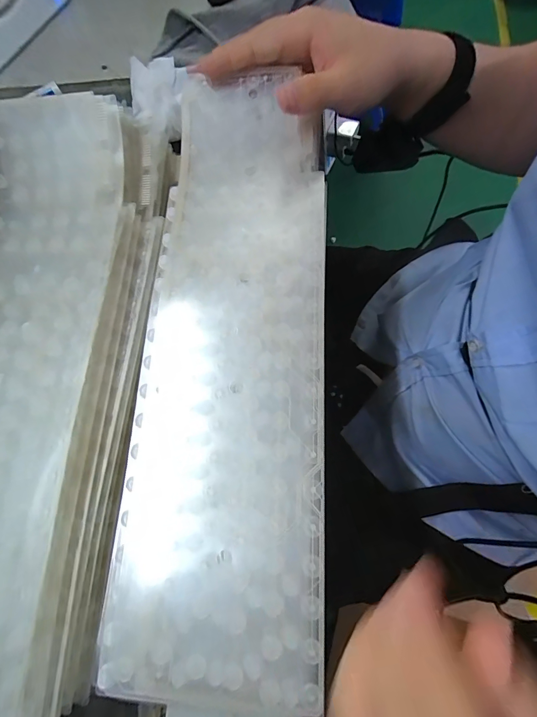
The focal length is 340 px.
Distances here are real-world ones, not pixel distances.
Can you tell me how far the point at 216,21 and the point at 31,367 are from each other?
40.2 cm

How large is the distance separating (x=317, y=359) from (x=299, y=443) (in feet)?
0.172

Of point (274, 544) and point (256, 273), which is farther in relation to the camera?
point (256, 273)

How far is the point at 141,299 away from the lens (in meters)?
0.252

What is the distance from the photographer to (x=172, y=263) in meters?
0.243

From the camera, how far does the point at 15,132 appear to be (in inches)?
9.94

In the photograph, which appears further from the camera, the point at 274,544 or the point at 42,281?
the point at 42,281

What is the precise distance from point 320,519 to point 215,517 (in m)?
0.059

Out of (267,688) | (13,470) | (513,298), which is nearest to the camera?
(267,688)

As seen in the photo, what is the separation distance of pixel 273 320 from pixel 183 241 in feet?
0.300

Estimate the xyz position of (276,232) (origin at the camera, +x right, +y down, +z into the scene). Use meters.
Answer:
(0.006, -0.091, 0.244)

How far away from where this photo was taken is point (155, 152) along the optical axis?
28.3 cm

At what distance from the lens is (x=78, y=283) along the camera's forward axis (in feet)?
0.766

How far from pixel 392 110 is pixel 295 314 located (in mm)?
238

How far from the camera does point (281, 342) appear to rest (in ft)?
0.728

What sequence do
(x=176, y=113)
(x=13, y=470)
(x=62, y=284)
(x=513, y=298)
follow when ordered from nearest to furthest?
(x=13, y=470)
(x=62, y=284)
(x=513, y=298)
(x=176, y=113)

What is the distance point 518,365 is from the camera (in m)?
0.259

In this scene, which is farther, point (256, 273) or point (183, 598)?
point (256, 273)

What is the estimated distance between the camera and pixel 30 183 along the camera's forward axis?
255mm

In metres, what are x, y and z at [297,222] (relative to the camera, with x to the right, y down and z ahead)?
(0.021, -0.098, 0.245)

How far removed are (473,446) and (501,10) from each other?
231.2 cm

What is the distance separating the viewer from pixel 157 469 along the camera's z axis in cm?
20.8

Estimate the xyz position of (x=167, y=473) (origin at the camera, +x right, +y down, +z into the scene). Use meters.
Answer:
(-0.061, 0.069, 0.206)
